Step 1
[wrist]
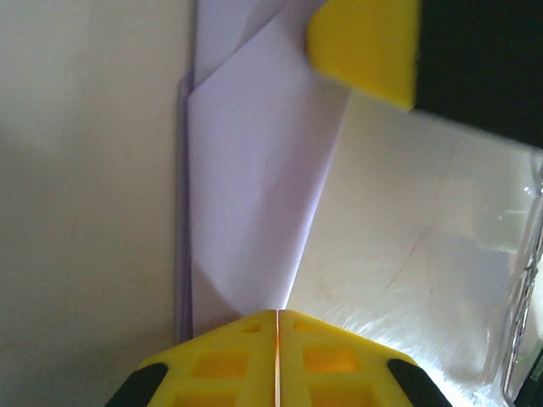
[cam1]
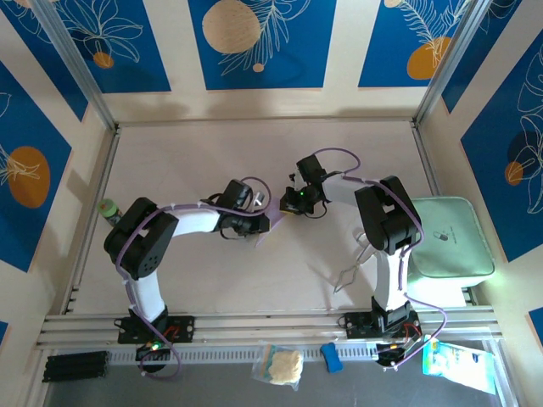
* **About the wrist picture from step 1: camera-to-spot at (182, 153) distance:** 3.3 inches
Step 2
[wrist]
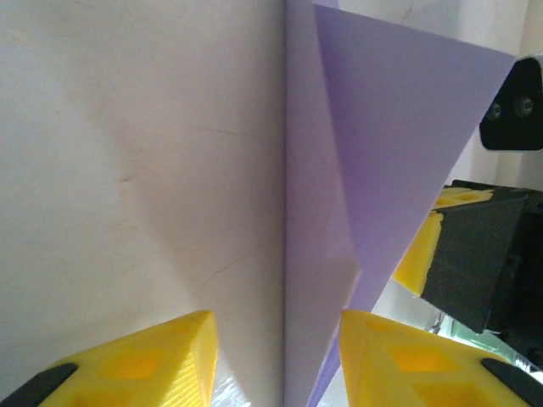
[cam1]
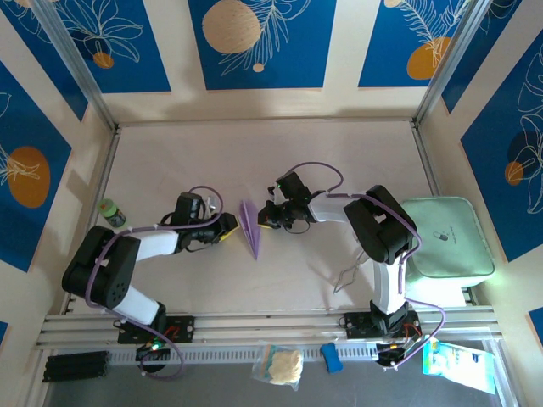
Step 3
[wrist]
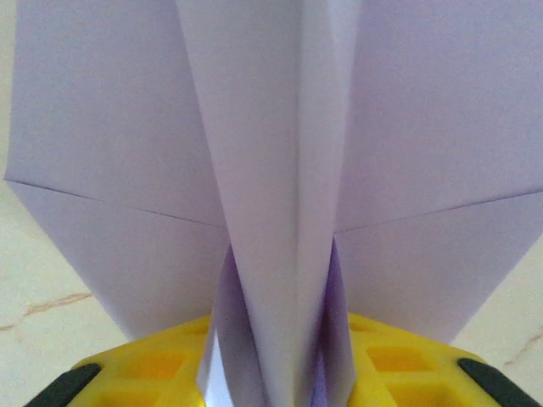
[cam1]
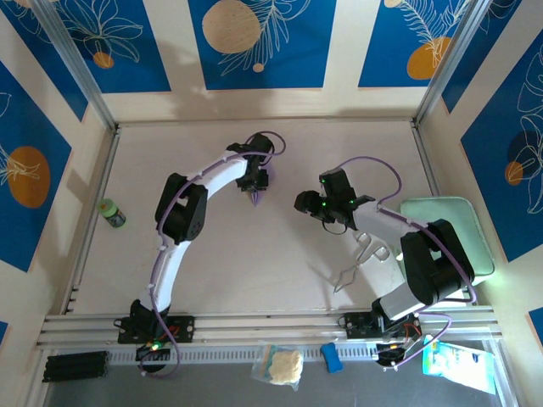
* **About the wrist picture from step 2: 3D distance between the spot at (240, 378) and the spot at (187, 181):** 3.4 inches
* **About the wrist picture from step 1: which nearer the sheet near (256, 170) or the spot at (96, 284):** the spot at (96, 284)
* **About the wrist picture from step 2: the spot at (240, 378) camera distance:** 5.3 inches
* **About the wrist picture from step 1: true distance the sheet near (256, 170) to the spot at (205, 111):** 0.9 inches
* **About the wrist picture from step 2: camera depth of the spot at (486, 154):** 19.7 inches
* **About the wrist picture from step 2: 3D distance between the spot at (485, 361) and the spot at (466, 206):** 3.1 inches
